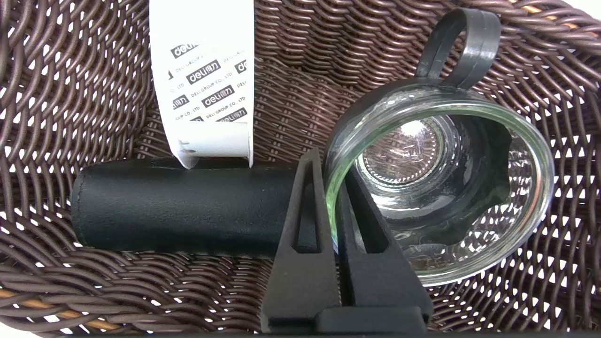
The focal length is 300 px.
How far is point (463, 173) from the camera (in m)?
0.168
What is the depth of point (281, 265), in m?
0.090
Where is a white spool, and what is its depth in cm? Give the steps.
Position in the image: (204, 80)
Edge pixels: (154, 84), (253, 84)
Size in the image = 253 - 154 = 99 px
Actual size: about 3.7 cm
Distance = focal length * actual size / size in the image = 300 * 3.7 / 99 = 11.2 cm
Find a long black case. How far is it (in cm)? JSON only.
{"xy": [183, 207], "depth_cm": 14.6}
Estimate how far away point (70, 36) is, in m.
0.142
